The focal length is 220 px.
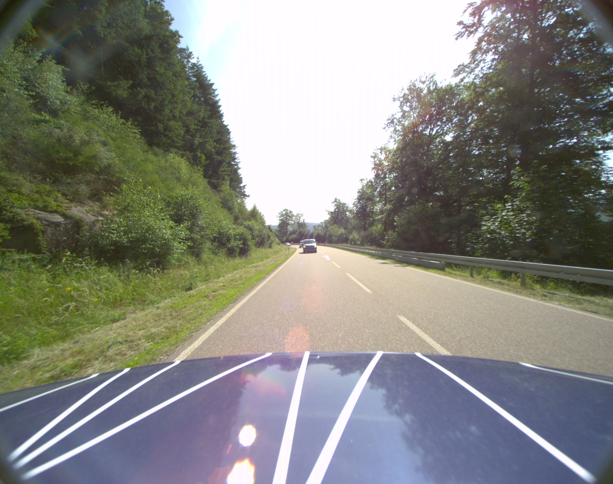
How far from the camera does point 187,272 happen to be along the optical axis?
10.2m

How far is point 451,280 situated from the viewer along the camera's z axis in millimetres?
8418

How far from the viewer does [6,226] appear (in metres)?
5.65

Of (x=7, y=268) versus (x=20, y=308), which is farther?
(x=7, y=268)

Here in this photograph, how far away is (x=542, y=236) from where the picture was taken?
8959 millimetres

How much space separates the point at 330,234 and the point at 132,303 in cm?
6001

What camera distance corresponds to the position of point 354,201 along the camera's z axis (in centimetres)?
6578

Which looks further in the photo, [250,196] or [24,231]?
[250,196]

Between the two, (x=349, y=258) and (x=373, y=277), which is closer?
(x=373, y=277)

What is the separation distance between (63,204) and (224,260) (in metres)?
7.76

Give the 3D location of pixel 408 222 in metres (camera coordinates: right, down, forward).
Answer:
(7.98, -1.71, 16.98)

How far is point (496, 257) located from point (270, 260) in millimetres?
16181

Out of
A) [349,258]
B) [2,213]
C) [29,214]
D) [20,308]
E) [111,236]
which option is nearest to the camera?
[20,308]

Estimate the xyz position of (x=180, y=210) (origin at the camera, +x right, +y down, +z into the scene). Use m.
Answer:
(-6.54, -1.73, 11.03)

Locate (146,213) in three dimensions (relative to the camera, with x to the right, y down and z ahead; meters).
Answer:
(-6.44, -1.22, 8.62)

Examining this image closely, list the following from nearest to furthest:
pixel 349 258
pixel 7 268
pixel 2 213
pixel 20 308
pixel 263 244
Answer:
pixel 20 308 < pixel 7 268 < pixel 2 213 < pixel 349 258 < pixel 263 244

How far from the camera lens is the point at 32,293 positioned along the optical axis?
4660mm

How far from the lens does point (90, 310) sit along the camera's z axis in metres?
4.44

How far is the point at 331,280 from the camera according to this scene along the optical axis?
362 inches

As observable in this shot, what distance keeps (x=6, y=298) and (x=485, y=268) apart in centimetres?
1285

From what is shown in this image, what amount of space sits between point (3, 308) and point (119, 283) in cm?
203

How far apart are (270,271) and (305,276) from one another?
3.02m

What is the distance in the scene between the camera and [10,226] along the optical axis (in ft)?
18.6
